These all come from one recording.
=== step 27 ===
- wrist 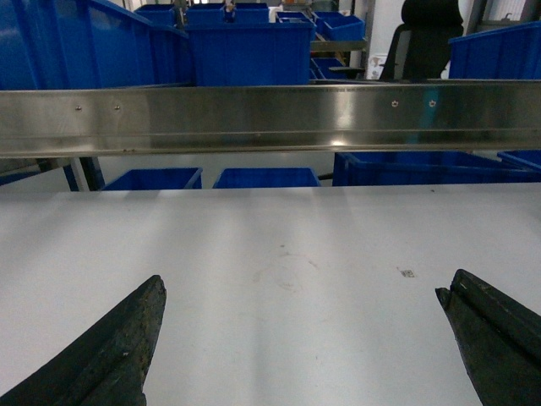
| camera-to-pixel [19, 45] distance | 47.1 centimeters |
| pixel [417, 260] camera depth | 43.2 centimeters |
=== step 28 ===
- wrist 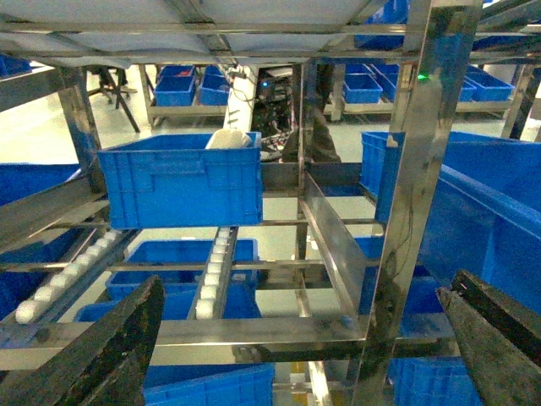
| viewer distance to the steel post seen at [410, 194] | 31.8 centimeters |
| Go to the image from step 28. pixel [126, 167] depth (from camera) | 65.8 centimeters |
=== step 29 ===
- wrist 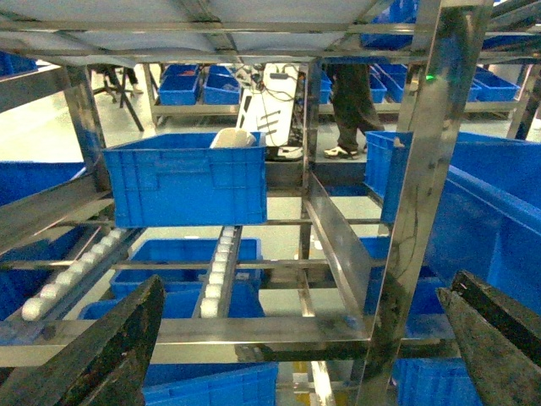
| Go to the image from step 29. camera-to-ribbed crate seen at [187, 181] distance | 67.6 centimeters |
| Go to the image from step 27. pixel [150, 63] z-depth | 84.9 centimeters |
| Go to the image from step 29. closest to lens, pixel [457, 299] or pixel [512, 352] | Pixel [512, 352] |
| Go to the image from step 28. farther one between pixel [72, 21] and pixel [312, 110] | Pixel [312, 110] |
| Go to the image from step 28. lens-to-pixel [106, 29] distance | 43.8 centimeters |
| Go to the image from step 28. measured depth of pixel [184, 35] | 50.5 centimeters |
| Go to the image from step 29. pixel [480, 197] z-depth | 38.9 centimeters |
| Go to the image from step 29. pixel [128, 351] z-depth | 7.9 centimeters |
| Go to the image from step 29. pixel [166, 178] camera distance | 67.2 centimeters |
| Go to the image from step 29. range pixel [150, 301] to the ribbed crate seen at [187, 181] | 61.1 centimeters |
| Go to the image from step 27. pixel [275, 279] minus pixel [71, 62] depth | -11.3 centimeters |
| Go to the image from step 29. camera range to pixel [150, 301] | 8.8 centimeters |
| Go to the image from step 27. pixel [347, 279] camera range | 40.2 centimeters |
